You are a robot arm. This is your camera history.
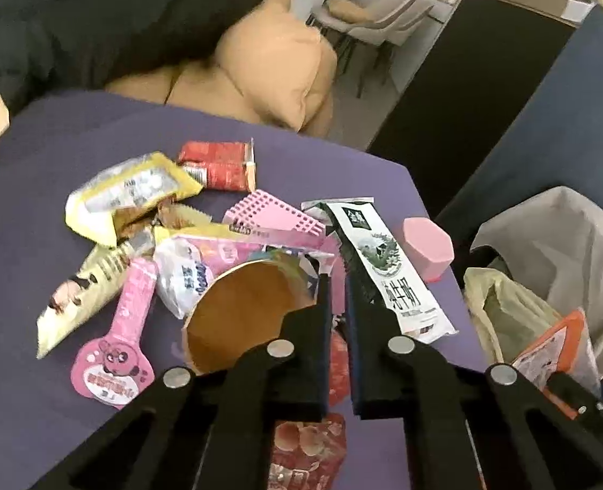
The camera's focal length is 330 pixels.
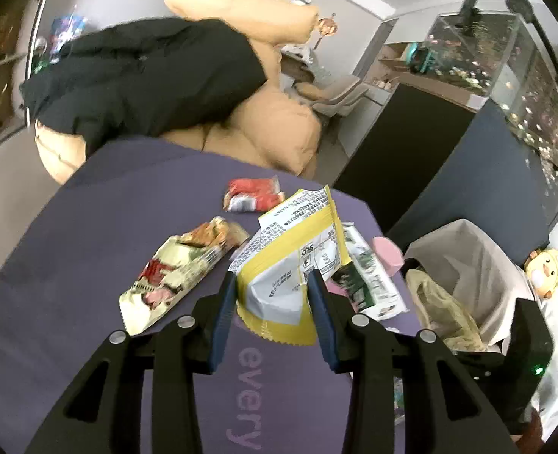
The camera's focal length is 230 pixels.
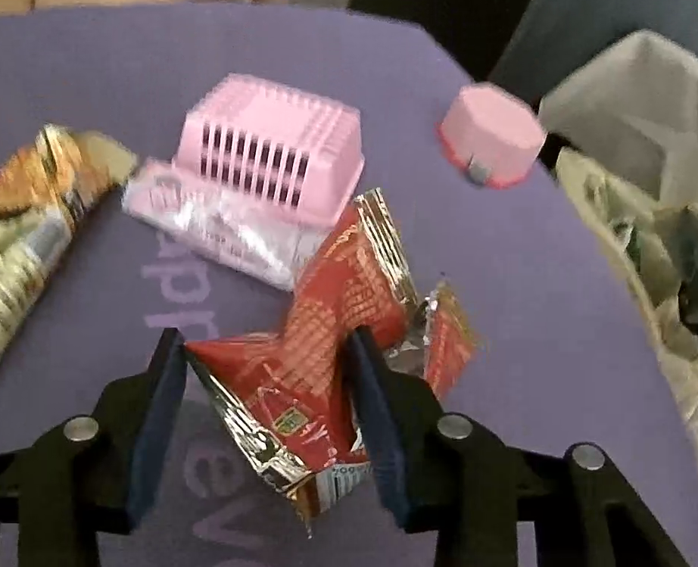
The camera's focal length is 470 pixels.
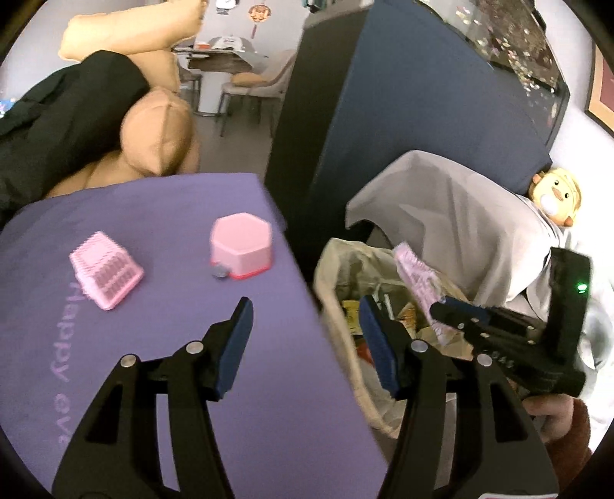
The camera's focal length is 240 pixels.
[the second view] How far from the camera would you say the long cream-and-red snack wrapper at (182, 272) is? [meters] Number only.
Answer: 0.186
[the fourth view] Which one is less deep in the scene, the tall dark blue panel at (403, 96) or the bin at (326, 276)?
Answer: bin
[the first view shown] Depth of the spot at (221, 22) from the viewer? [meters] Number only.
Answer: 0.472
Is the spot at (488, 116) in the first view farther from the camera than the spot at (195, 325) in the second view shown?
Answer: Yes
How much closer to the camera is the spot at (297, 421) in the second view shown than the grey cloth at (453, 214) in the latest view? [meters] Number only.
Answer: 0.155
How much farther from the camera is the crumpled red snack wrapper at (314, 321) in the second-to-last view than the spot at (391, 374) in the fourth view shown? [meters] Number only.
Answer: 0.048
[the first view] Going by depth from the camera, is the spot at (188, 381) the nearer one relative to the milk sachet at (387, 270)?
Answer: Yes
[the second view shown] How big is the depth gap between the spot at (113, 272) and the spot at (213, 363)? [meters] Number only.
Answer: 0.112
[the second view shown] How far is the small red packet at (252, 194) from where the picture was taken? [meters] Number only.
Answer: 0.310
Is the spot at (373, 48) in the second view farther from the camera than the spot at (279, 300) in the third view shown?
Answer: Yes
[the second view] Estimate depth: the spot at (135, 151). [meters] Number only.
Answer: 0.313
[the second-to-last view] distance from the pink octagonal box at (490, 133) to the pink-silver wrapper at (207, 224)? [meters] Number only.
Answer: 0.173
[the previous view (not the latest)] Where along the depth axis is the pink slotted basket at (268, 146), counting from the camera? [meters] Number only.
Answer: 0.184
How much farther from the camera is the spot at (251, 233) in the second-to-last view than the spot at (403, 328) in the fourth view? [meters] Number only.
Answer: 0.092
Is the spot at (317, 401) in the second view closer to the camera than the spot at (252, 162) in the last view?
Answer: Yes
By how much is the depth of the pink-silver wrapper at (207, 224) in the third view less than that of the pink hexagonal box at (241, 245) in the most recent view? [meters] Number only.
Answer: 0.036
